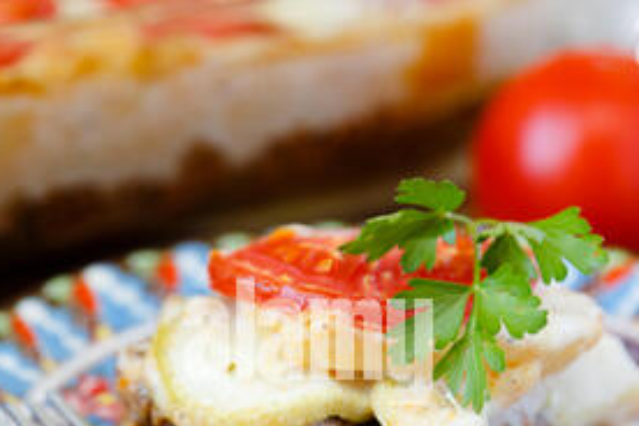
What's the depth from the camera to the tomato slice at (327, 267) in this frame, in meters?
Around 0.406 meters.
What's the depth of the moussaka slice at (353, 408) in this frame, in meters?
Around 0.393 meters.
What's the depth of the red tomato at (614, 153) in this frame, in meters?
Around 0.548 meters.
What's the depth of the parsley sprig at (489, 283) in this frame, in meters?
Around 0.386 meters.
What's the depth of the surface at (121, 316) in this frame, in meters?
Around 0.480 meters.
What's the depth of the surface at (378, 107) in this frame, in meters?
Around 0.556 meters.
